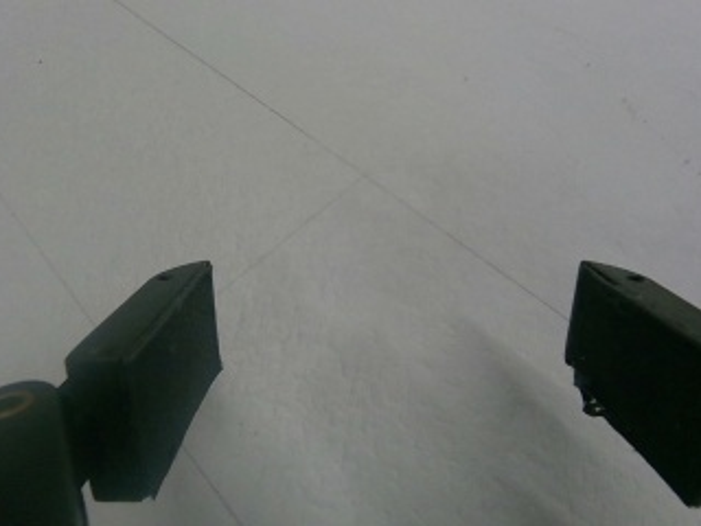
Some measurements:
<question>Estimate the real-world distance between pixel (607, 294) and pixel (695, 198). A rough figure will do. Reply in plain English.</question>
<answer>Pixel (607, 294) and pixel (695, 198) sit about 10 cm from each other.</answer>
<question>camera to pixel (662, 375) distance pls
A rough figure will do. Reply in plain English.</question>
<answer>Pixel (662, 375) lies at roughly 7 cm from the camera.</answer>
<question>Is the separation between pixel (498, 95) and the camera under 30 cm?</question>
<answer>Yes.</answer>
